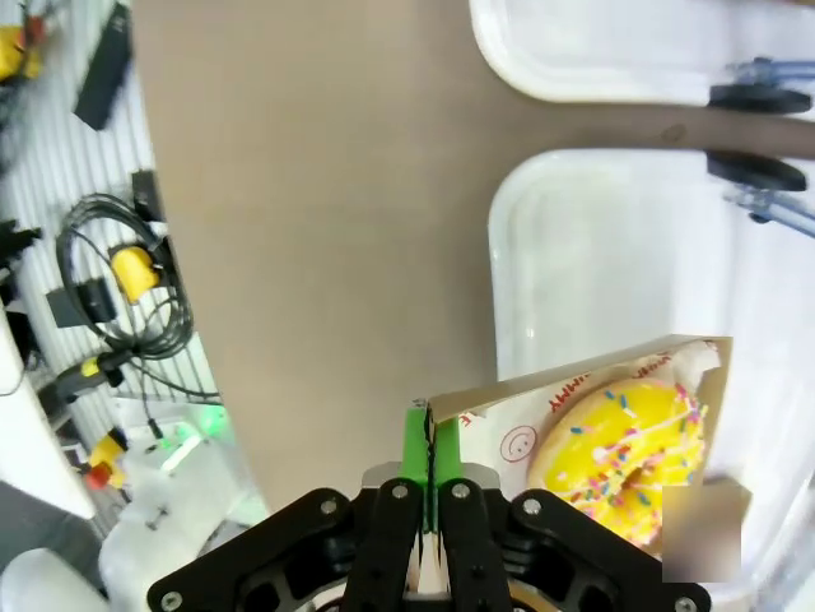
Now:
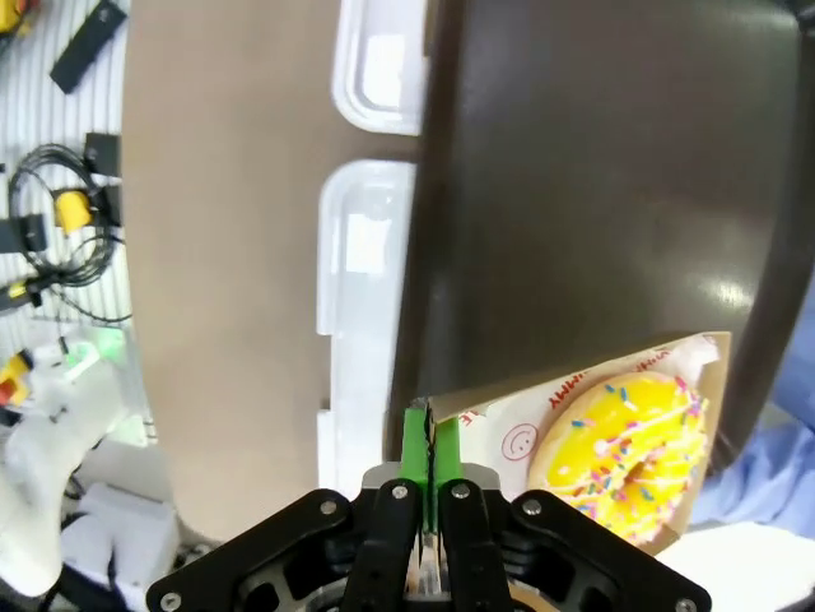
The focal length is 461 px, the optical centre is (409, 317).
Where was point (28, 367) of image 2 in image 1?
[122, 449]
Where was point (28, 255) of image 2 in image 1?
[96, 327]
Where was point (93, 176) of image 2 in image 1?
[151, 225]
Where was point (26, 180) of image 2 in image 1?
[74, 241]
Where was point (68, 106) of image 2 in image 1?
[104, 145]
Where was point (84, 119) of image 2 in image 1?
[126, 157]
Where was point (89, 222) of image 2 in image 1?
[157, 283]
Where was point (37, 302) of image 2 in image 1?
[115, 381]
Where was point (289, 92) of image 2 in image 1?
[402, 58]
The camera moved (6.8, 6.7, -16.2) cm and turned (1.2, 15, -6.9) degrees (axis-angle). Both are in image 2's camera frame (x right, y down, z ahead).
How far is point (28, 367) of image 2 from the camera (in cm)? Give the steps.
Same point in image 1: (122, 449)
Lens distortion: too large to triangulate
Estimated depth ~ 66.0 cm
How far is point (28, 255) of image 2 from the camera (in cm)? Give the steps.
Same point in image 1: (96, 327)
Lens distortion: too large to triangulate
Estimated depth ~ 57.7 cm
